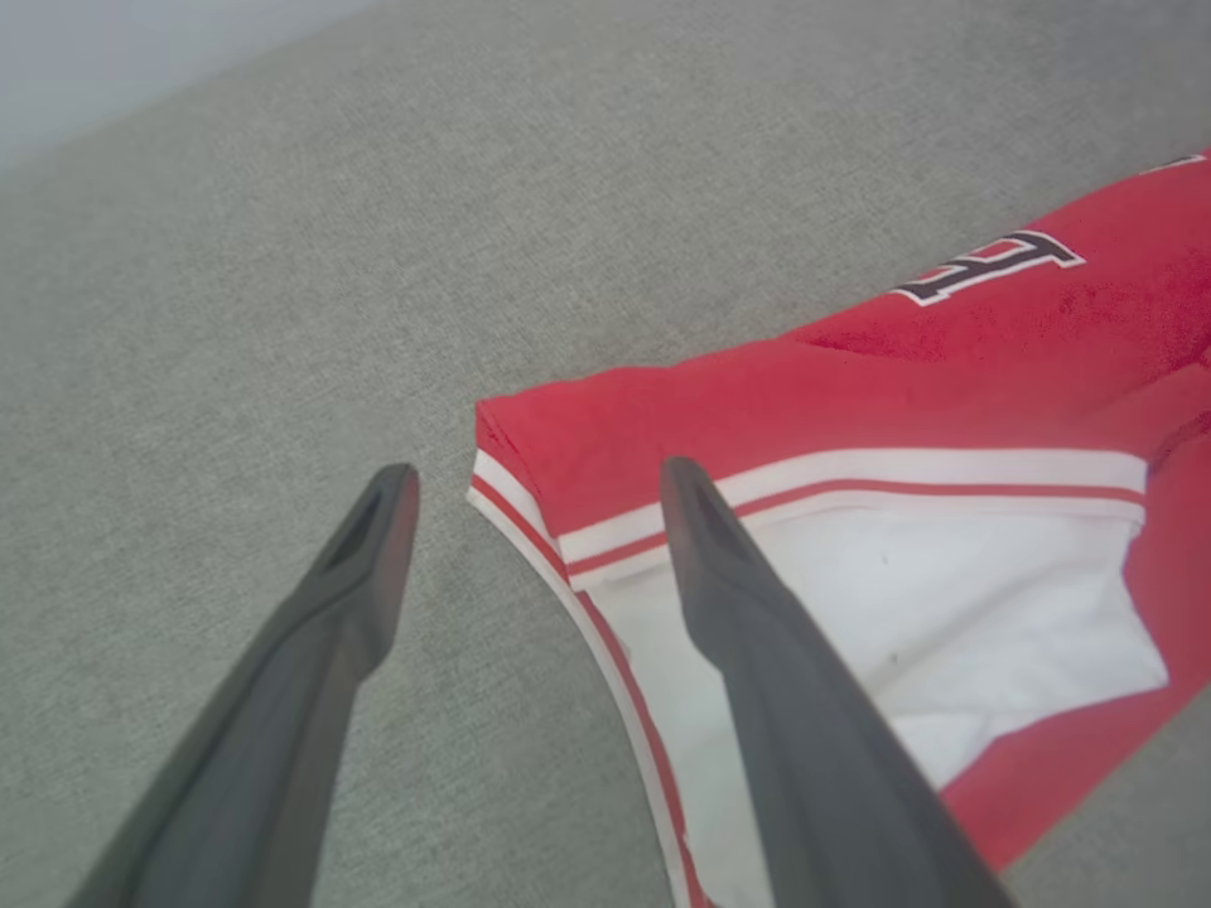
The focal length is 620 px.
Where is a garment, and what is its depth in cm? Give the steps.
Position in the image: (902, 378)
Endpoints: (920, 276), (1103, 779)
Size in pixels = √((1103 − 920)² + (779 − 276)²) = 535 px
Physical size ≈ 16.5 cm
Depth = focal length × physical size ÷ size in pixels = 620 × 16.5 ÷ 535 = 19.1 cm
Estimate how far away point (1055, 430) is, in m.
0.19
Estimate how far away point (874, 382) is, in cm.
20.2
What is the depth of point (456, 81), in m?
0.28
